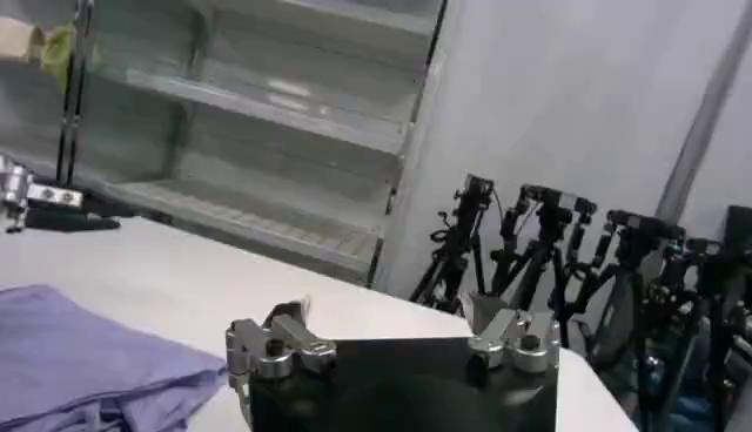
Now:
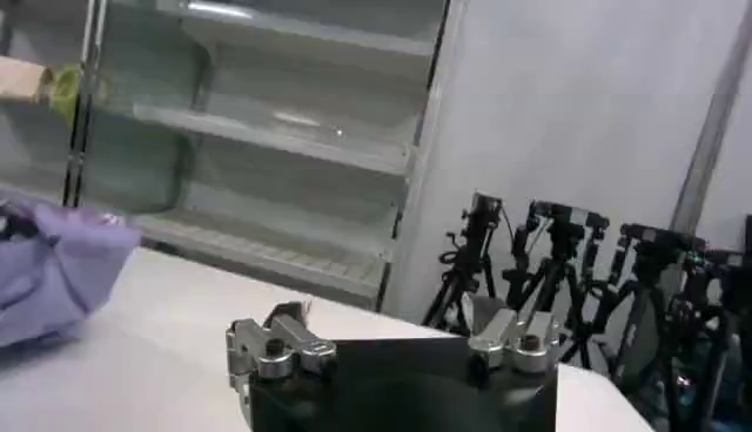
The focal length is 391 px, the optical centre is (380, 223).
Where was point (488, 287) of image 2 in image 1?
[476, 266]
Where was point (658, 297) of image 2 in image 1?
[638, 281]
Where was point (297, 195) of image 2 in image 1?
[292, 168]
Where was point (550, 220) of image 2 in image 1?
[540, 203]
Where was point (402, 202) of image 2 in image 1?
[396, 179]
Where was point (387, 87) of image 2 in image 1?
[385, 63]
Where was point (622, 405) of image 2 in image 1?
[592, 380]
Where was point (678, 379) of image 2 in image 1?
[649, 359]
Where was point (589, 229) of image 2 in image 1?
[576, 214]
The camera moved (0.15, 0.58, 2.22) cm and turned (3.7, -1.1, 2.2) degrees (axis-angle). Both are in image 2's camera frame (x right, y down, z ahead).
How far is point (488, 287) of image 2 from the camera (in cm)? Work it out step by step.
Match in image 1: (476, 266)
Lens distortion: small
Without the rotation = (476, 266) rotated by (-3.7, 1.1, -2.2) degrees = (487, 288)
Parallax in x = 487 − 488 = -1 px, too small to triangulate
Estimated depth ≈ 127.3 cm
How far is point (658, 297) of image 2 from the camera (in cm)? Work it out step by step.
Match in image 1: (638, 281)
Lens distortion: small
Without the rotation = (638, 281) rotated by (-3.7, 1.1, -2.2) degrees = (654, 298)
Parallax in x = 654 − 658 = -4 px, too small to triangulate
Estimated depth ≈ 115.3 cm
